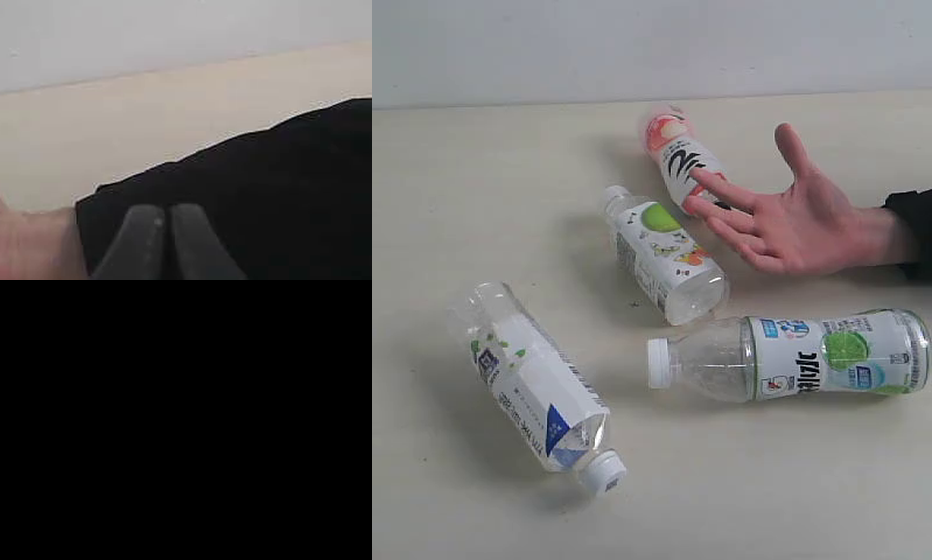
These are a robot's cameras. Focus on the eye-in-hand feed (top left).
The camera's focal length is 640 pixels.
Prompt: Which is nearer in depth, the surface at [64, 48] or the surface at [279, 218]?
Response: surface at [279, 218]

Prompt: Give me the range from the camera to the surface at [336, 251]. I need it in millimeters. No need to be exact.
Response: 338

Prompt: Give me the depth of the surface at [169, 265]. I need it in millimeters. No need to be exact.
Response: 102

